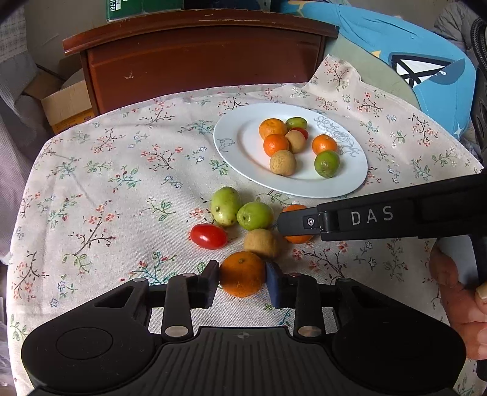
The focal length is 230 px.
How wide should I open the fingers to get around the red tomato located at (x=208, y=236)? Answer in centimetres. About 2.1 centimetres across.
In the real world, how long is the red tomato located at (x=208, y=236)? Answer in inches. It's 1.3 inches long.
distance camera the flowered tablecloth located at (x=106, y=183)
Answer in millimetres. 227 millimetres, roughly.
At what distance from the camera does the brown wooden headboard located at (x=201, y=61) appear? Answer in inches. The depth is 12.3 inches.
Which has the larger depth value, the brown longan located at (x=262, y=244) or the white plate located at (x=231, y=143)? The white plate is further away.
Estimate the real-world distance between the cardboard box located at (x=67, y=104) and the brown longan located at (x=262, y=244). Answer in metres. My estimate is 0.489 metres.
